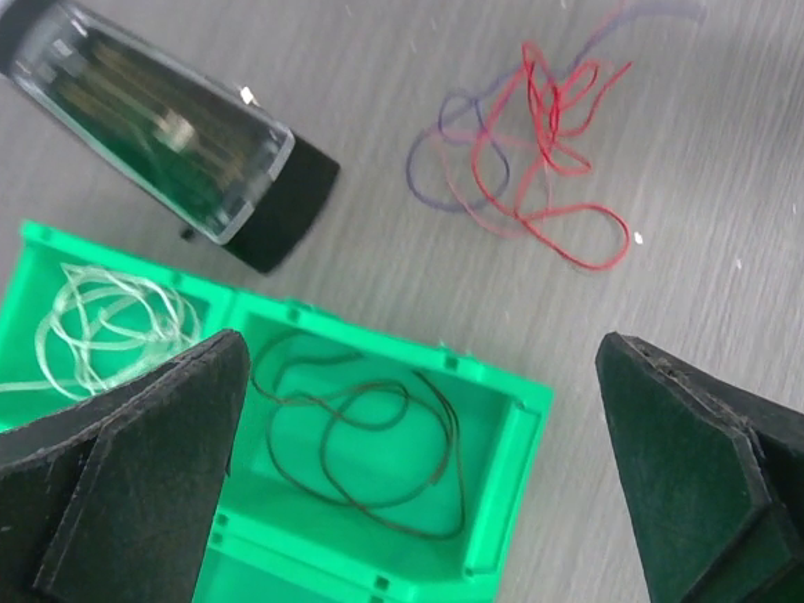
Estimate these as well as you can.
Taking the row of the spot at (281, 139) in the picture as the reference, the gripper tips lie below it.
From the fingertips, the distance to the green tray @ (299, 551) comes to 8.0in.
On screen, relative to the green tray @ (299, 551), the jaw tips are higher.
